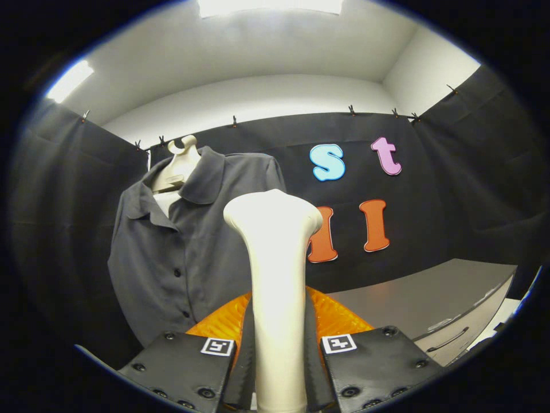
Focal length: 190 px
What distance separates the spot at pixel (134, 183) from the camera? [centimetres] 100.5 cm
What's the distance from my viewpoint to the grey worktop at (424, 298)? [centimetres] 28.7 cm
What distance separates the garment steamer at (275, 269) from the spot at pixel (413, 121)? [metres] 1.653 m
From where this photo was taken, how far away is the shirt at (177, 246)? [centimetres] 30.6 cm
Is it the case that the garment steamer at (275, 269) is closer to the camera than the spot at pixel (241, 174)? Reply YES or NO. YES
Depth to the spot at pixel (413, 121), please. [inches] 40.7 in
